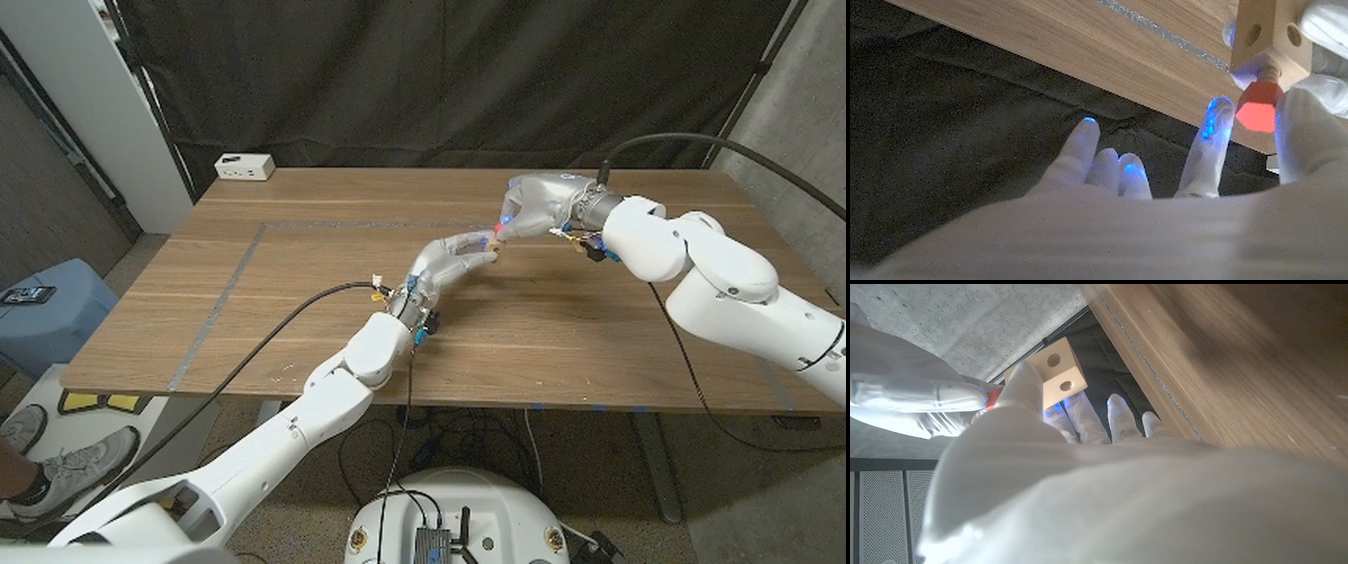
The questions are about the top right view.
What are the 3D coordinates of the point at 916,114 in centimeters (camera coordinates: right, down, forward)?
(-28.8, -3.3, 56.2)

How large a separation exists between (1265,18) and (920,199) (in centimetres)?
57.1

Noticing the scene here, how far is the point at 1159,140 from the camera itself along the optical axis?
0.708 m

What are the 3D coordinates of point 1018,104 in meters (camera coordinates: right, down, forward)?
(-0.143, -0.059, 0.608)

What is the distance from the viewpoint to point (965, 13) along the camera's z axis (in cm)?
52.3

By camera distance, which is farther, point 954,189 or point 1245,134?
point 1245,134

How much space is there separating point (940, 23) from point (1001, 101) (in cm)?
14.0

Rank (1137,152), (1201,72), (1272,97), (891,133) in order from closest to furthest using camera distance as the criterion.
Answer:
(1272,97), (1201,72), (891,133), (1137,152)

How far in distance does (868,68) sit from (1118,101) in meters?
0.414

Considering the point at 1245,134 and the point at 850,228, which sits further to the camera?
the point at 1245,134

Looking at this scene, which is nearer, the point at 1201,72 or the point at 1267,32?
the point at 1267,32

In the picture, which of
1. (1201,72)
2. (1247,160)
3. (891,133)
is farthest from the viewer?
(1247,160)

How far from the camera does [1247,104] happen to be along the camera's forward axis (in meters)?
0.138

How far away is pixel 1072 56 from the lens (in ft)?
1.847

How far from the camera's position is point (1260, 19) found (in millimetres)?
142

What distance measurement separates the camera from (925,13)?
21.91 inches

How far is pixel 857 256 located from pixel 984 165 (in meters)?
0.208

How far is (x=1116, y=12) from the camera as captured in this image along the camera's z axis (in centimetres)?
41.0

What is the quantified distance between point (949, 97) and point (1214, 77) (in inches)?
18.28

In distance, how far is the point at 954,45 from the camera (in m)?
0.586

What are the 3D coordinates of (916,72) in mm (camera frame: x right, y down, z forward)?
(-288, -97, 572)

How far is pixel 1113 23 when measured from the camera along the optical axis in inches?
17.13

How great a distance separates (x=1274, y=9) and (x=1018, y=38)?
0.484 metres
